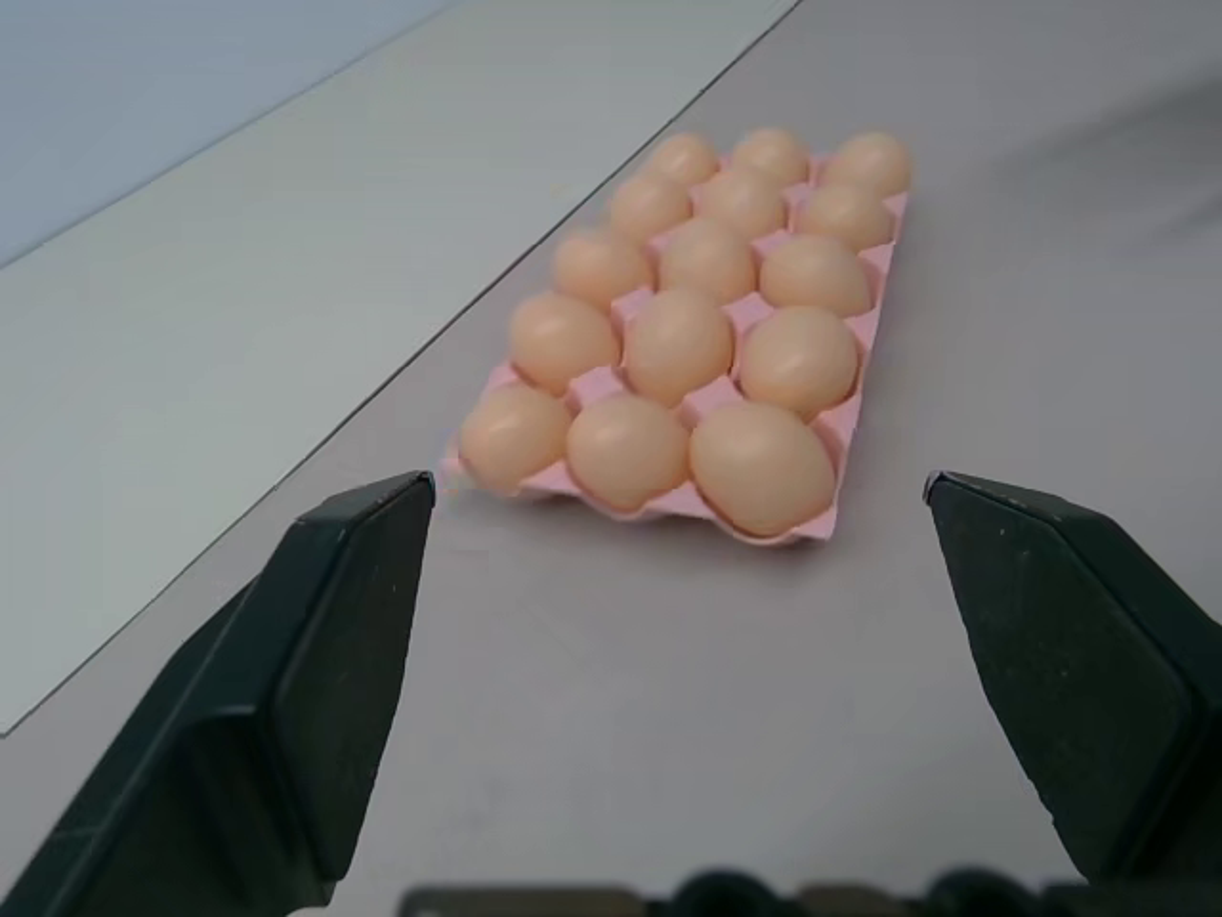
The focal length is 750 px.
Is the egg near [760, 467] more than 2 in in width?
no
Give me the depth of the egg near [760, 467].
0.223 m or so.
